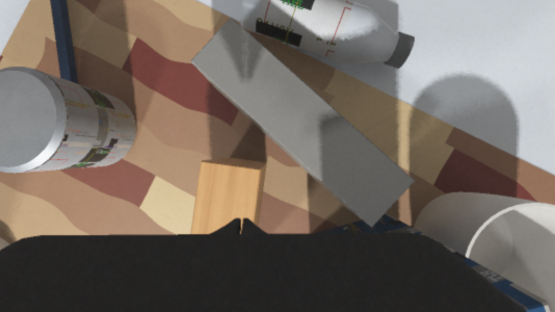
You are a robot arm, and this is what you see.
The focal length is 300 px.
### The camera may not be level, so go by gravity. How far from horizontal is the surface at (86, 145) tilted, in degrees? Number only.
90

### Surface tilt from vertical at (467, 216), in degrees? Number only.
1

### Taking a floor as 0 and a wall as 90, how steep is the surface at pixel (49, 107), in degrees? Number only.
1

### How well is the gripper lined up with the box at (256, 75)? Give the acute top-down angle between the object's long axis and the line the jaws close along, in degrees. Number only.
43

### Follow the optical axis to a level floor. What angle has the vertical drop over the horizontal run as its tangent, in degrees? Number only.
89

